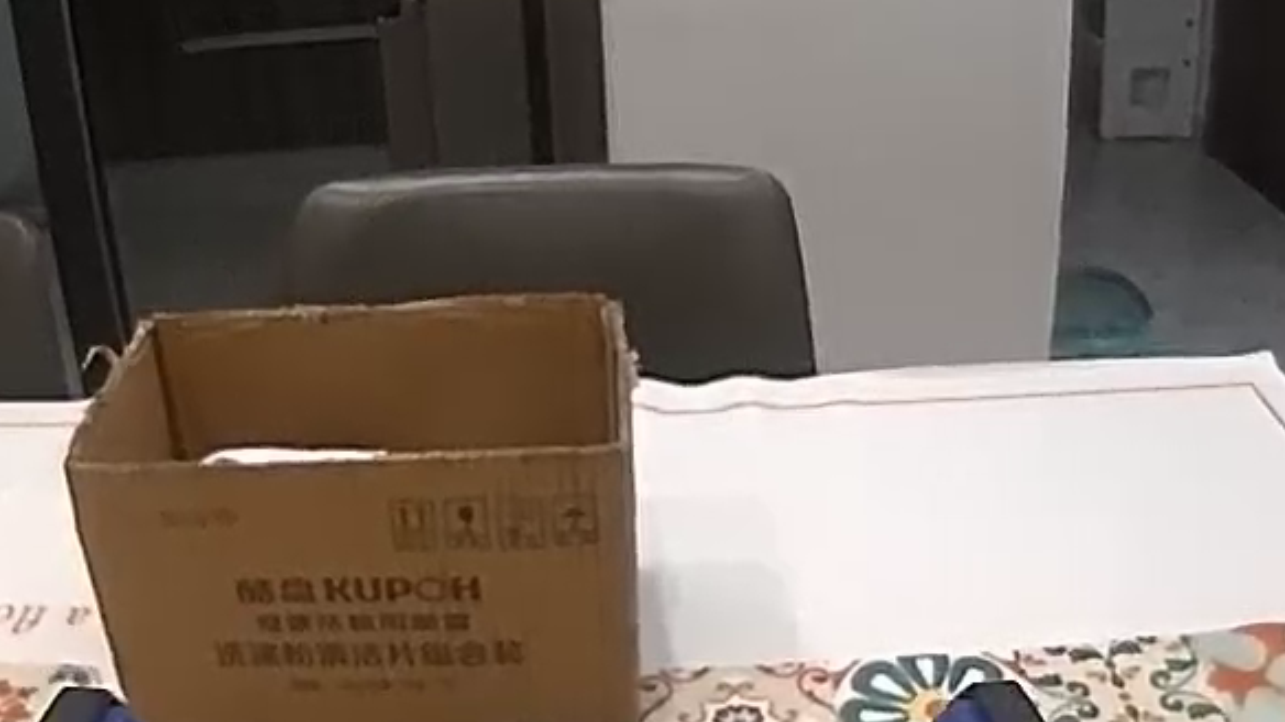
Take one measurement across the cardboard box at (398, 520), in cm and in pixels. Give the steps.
Real size ≈ 22.6 cm
Edge pixels: (77, 529), (631, 514)
Size in pixels = √((631 − 77)² + (529 − 514)²) = 554 px
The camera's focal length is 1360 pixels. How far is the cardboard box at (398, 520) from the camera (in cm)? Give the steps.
Depth = focal length × real size ÷ size in pixels = 1360 × 22.6 ÷ 554 = 55.5 cm
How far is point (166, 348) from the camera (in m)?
0.65
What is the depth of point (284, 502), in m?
0.52
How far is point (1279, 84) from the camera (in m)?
3.03
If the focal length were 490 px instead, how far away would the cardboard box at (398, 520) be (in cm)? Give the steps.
Depth = focal length × real size ÷ size in pixels = 490 × 22.6 ÷ 554 = 20.0 cm
